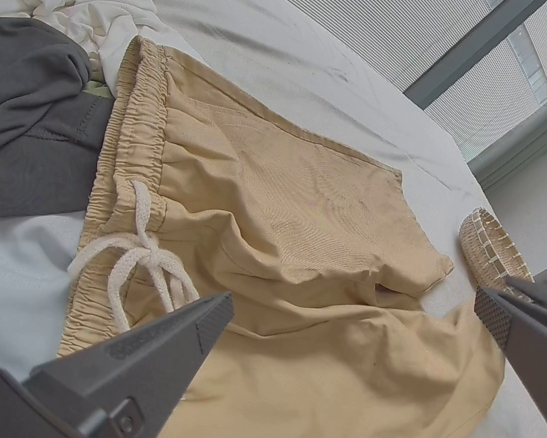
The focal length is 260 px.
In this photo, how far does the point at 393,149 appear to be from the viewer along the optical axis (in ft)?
1.791

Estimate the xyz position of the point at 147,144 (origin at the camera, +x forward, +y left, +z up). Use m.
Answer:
(0.164, 0.084, 0.045)

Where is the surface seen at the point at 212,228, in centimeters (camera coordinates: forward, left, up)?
(16.7, 3.8, -0.6)

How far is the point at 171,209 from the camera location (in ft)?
0.508

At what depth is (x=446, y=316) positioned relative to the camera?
1.017 ft

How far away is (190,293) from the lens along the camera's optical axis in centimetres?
15.8

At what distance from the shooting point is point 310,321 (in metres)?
0.190

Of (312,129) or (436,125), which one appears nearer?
(312,129)

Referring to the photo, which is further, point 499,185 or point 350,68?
point 499,185

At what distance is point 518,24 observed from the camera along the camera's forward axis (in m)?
0.660

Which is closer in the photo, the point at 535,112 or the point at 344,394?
the point at 344,394

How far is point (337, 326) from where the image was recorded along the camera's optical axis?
21.3 centimetres

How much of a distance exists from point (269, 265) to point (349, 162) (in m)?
0.293

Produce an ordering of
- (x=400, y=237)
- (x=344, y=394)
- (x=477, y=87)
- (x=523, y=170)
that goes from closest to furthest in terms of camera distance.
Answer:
(x=344, y=394), (x=400, y=237), (x=477, y=87), (x=523, y=170)

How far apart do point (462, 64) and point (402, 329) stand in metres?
1.381

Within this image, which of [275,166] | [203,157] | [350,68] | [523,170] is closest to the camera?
[203,157]

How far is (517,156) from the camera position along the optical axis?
1.247 meters

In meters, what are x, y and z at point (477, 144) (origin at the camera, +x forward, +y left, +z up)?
(1.353, -1.367, 0.468)

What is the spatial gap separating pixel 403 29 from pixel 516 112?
1008 millimetres

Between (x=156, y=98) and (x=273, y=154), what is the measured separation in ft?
0.504

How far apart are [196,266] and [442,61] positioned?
151.4 centimetres

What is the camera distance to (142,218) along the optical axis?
0.143 metres

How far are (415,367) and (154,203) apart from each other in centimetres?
25.0
